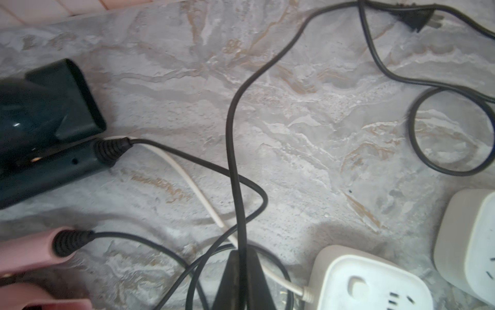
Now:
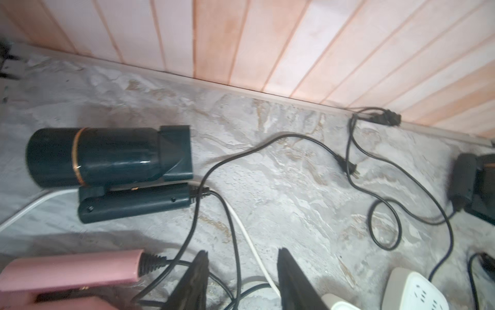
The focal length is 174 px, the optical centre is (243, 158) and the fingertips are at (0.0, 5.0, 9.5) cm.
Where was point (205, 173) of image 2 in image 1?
[131, 123]
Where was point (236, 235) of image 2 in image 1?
[184, 190]
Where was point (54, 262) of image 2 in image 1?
out of view
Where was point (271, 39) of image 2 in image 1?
out of view
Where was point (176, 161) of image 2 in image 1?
[62, 114]
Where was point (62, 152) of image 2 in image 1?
out of view
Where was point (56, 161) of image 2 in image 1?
out of view
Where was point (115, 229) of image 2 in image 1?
[44, 210]
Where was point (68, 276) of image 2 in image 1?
out of view
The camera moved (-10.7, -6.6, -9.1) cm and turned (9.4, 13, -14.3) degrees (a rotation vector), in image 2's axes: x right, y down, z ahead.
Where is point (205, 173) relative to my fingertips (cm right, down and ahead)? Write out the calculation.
Same point in image 1: (131, 123)
Lens distortion: small
With the camera's turn undone = (131, 123) rotated by (-9.4, -13, 14.3) degrees = (82, 112)
Disparity in x = 82 − 205 = -123 px
Pixels from centre = 82 − 243 = -161 px
Depth = (focal length × move right − pixels from centre × move ahead) / disparity = (174 × (-10.7) − (-161) × (-9.1)) / (-123) = (-1861.8 − 1465.1) / (-123) = -3326.9 / (-123) = 27.0 cm
Right of the camera ≈ -5.8 cm
Down from the camera ≈ 2.2 cm
Offset = (right, down, depth) − fingertips = (-5.8, 2.2, 27.0) − (0.0, 5.0, 9.5) = (-5.8, -2.8, 17.5) cm
Is that point where the fingertips would close? no
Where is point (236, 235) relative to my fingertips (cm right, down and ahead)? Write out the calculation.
Same point in image 1: (184, 190)
Lens distortion: small
With the camera's turn undone = (184, 190) rotated by (-9.4, -13, 14.3) degrees = (121, 202)
Disparity in x = 121 − 236 = -115 px
Pixels from centre = 121 − 243 = -122 px
Depth = (focal length × move right − pixels from centre × move ahead) / disparity = (174 × (-10.7) − (-122) × (-9.1)) / (-115) = (-1861.8 − 1110.2) / (-115) = -2972 / (-115) = 25.8 cm
Right of the camera ≈ -0.9 cm
Down from the camera ≈ 10.6 cm
Offset = (right, down, depth) − fingertips = (-0.9, 10.6, 25.8) − (0.0, 5.0, 9.5) = (-0.9, 5.6, 16.3) cm
Is that point where the fingertips would close? no
